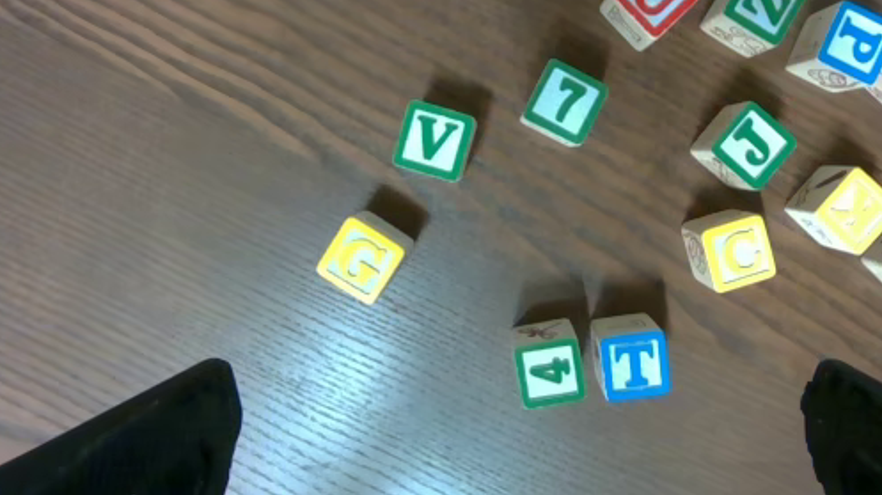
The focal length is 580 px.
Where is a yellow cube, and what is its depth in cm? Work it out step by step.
Pixel: (368, 249)
Edges: (336, 237), (392, 274)
Apparent span = sqrt((392 - 336)**2 + (274 - 237)**2) = 67 px
Real span ~ 3.0 cm
Depth = focal length * real span / apparent span = 580 * 3.0 / 67 = 26.0 cm
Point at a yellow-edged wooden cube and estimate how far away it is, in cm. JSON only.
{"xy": [842, 206], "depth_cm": 26.3}
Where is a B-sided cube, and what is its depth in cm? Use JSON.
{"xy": [744, 146], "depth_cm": 26.0}
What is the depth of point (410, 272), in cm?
28.9
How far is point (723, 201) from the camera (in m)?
0.29
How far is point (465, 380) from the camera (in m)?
0.29
